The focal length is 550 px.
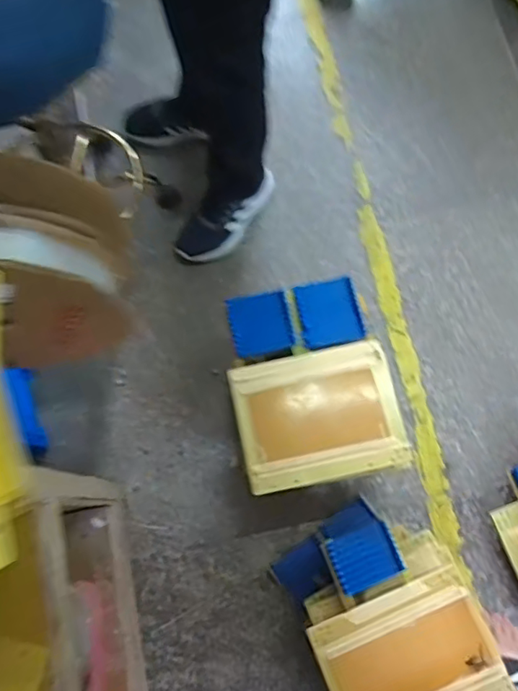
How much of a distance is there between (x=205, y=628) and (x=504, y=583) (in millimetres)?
567

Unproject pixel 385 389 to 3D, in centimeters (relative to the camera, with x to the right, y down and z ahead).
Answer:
(20.1, 6.9, 87.2)

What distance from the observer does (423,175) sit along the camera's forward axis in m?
1.269

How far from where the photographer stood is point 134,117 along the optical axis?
1.230 m

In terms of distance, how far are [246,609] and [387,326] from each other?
2.065ft

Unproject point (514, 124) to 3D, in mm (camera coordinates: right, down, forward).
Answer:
(608, -525, 1305)

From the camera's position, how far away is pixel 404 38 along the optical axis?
1.412 meters

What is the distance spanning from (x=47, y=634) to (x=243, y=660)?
0.478m

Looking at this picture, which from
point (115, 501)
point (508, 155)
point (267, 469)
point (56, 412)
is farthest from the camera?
point (508, 155)

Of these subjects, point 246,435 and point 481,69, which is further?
point 481,69

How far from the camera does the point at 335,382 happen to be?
870 mm

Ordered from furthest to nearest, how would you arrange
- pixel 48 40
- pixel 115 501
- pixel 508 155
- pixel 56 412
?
1. pixel 508 155
2. pixel 56 412
3. pixel 115 501
4. pixel 48 40

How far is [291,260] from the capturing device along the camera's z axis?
1.211 metres

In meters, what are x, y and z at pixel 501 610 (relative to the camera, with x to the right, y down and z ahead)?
(0.451, 0.492, 1.016)

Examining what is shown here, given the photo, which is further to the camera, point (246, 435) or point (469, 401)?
point (469, 401)

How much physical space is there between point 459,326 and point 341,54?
2.456ft

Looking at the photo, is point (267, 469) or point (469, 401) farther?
point (469, 401)

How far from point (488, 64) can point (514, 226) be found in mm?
453

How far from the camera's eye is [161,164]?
126.7cm

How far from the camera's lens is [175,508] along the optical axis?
1074 millimetres

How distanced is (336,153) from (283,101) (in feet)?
0.658

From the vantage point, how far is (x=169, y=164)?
1.265 metres

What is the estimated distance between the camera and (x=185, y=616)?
40.21 inches
